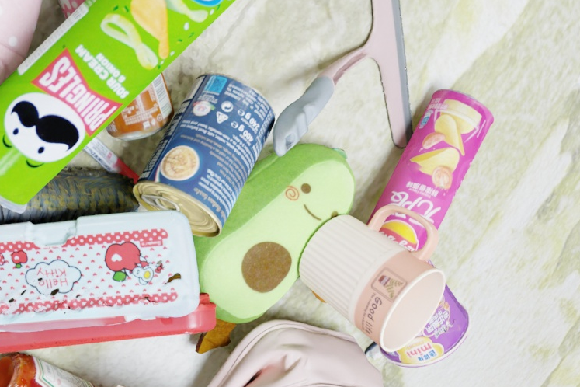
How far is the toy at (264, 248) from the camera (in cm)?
67.0
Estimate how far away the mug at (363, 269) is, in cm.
63.7
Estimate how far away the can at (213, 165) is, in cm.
56.6
